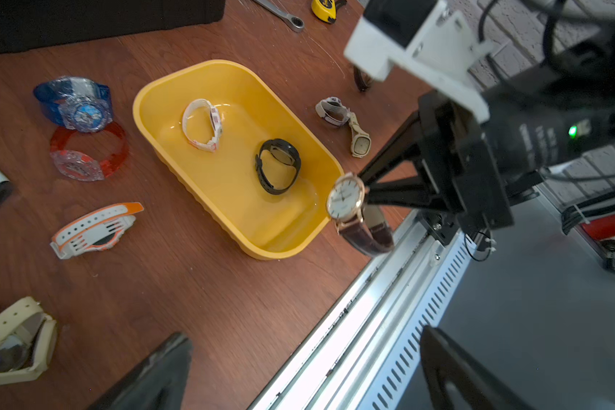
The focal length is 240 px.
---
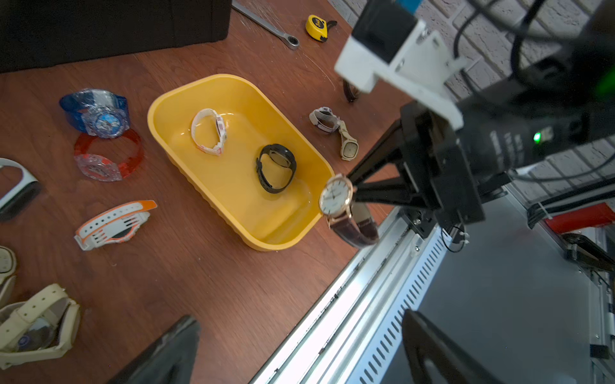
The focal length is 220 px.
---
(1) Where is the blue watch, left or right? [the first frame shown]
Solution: Left
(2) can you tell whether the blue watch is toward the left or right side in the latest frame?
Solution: Left
